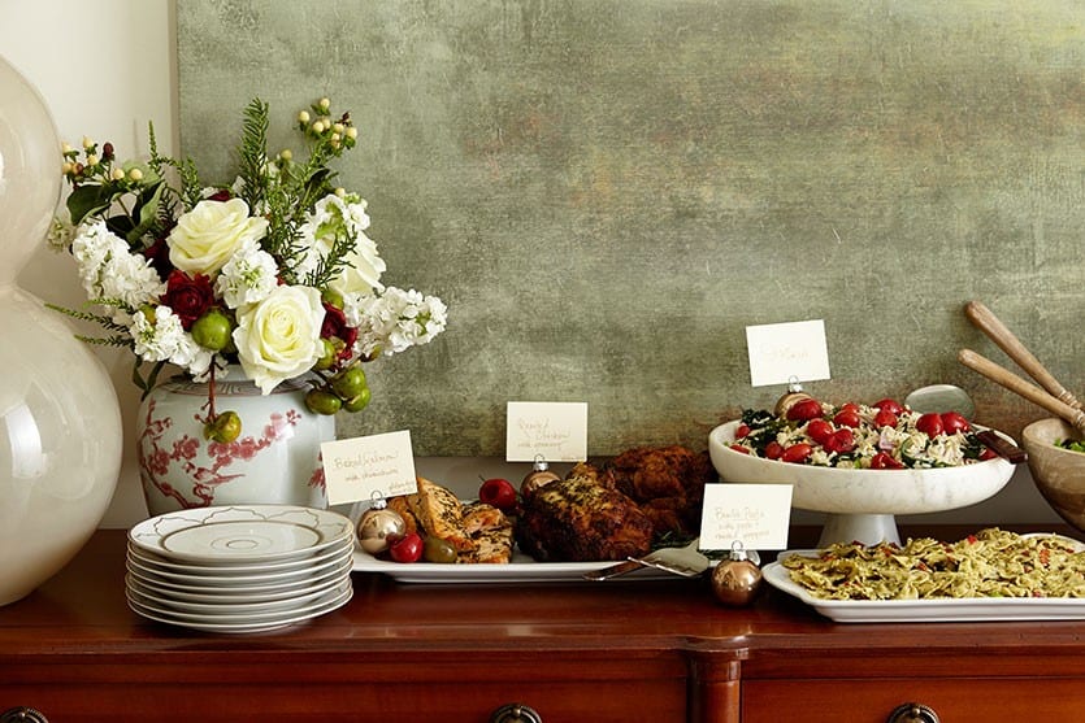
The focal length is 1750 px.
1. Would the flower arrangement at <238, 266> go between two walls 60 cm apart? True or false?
True
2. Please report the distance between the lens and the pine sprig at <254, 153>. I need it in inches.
79.2 in
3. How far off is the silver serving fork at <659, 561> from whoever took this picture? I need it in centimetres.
187.8 cm
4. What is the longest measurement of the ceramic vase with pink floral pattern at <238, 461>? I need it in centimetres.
21.8 cm
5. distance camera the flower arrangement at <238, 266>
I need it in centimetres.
186.2 cm
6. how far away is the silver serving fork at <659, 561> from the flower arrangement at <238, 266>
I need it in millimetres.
550 mm
